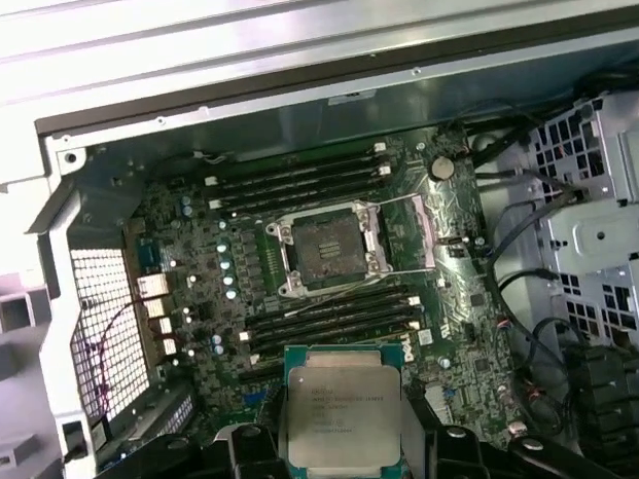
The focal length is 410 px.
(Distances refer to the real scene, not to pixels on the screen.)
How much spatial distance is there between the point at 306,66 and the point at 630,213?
0.253 m

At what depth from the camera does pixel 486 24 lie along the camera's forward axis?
21.6 centimetres

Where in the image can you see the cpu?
(343, 417)

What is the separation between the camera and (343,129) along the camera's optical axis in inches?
12.95

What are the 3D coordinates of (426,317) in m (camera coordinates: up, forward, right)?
(-0.070, 0.367, 0.097)

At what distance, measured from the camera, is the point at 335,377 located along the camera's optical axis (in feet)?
0.506

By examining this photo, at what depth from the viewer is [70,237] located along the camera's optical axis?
0.239m

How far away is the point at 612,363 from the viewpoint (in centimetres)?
29.4

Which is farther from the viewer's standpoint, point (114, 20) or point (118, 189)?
point (118, 189)

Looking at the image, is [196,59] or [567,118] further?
[567,118]

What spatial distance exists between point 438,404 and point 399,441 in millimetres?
230

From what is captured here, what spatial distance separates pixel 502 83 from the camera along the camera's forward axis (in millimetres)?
289

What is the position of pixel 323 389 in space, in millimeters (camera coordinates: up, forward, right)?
(-57, 154, 2)

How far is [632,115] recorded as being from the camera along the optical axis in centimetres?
29.0

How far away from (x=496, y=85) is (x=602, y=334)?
0.223 m

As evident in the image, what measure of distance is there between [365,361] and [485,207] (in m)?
0.277

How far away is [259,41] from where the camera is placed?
0.214 m

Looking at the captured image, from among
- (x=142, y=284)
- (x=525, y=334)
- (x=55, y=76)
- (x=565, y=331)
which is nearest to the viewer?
(x=55, y=76)
